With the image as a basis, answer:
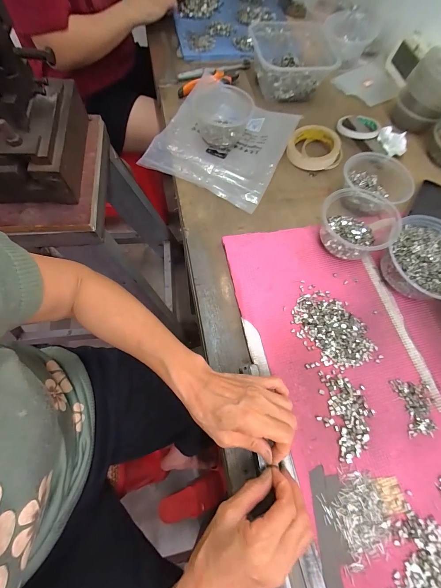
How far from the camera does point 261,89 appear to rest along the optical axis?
23.30 inches

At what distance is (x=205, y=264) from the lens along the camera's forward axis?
1.384 feet

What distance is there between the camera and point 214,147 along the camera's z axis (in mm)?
511

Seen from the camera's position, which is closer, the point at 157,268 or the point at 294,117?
the point at 294,117

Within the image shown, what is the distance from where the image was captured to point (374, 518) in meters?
0.296

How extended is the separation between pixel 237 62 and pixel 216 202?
40.8 cm

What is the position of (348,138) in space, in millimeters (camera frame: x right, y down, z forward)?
(263, -319, 541)

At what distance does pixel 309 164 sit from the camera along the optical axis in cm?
50.1

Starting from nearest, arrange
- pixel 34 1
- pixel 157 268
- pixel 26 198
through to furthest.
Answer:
pixel 26 198 < pixel 34 1 < pixel 157 268

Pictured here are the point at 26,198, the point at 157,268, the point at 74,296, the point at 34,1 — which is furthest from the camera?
the point at 157,268

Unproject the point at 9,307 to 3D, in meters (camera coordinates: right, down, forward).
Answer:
(-0.189, 0.012, 0.235)

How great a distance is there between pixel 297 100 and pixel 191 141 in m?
0.272

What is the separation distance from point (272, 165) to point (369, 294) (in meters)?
0.288

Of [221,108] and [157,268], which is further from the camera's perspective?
[157,268]

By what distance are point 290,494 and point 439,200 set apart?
0.651 metres

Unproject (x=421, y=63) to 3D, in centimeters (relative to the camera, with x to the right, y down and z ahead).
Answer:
(39.0, -44.7, 51.1)

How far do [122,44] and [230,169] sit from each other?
1.315ft

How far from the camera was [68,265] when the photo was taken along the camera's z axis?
330 millimetres

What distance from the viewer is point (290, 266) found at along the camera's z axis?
1.371 ft

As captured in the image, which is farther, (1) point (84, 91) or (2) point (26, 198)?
(1) point (84, 91)

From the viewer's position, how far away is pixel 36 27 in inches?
21.88

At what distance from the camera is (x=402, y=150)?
536 millimetres

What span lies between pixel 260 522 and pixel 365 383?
21.8 cm
